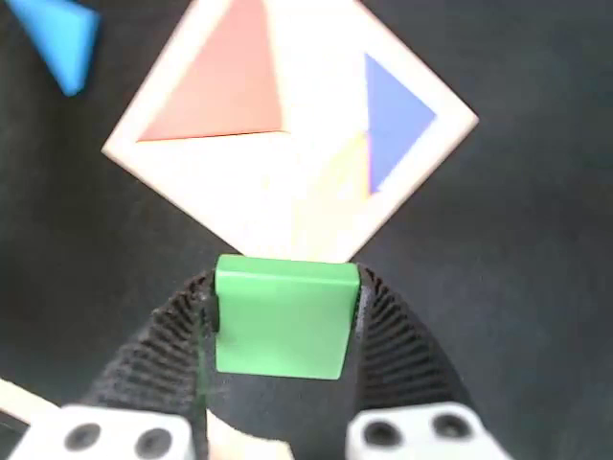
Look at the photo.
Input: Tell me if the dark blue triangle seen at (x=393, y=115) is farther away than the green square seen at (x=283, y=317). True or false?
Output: true
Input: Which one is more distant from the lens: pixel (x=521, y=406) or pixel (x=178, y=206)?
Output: pixel (x=521, y=406)
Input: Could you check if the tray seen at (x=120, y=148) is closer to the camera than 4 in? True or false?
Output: false
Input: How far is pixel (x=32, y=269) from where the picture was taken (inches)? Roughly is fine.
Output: 9 in
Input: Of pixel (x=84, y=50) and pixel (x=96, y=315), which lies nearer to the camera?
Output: pixel (x=84, y=50)
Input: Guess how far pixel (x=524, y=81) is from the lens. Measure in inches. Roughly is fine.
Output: 8 in
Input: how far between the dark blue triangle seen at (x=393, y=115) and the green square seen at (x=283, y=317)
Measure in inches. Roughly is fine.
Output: 5 in
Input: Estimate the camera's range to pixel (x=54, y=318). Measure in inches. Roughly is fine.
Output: 9 in
